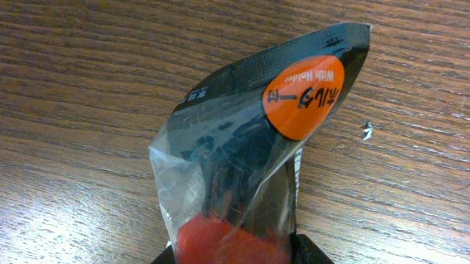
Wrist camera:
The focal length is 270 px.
From the current fingertip position, the black plastic packet is reached by moving 0.2 inches left, 1.6 inches up and 0.3 inches back.
